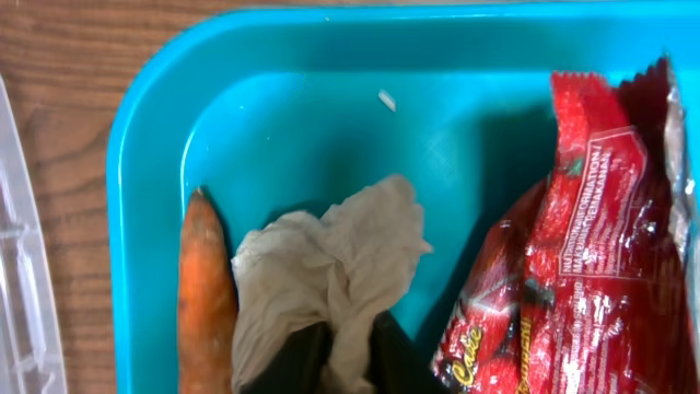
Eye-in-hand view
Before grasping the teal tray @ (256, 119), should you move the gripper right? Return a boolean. false
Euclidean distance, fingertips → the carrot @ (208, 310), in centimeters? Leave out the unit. 4.3
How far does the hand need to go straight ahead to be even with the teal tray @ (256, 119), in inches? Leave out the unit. 1.7
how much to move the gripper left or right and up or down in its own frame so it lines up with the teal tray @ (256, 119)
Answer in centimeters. left 3.0, up 4.5
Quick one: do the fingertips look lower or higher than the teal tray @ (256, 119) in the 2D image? lower
